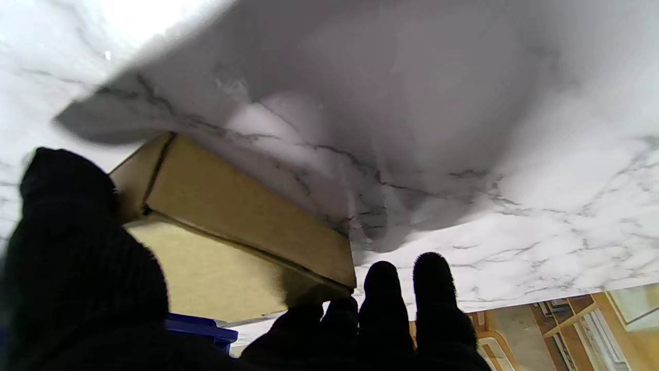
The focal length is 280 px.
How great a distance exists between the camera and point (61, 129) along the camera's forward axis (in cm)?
9.0

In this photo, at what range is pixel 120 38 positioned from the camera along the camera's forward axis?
0.223ft

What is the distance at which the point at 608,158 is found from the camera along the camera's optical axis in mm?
114

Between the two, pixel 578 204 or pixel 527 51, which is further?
pixel 578 204

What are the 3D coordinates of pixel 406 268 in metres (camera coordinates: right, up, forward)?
(0.062, -0.053, 0.210)

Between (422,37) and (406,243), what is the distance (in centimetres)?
12.6

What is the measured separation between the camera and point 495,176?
0.398ft

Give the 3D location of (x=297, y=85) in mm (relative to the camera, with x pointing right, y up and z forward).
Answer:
(-8, 32, 81)

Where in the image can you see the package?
[231,232]

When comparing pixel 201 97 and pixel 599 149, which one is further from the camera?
pixel 599 149

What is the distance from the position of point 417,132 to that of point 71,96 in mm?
107

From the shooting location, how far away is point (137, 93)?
8.1cm

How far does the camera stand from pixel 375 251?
18.2 cm

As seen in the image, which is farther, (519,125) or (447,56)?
(519,125)

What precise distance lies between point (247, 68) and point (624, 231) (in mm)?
236

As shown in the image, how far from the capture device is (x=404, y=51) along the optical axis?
74mm

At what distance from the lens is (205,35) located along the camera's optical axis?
6.8cm

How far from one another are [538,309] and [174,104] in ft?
2.315
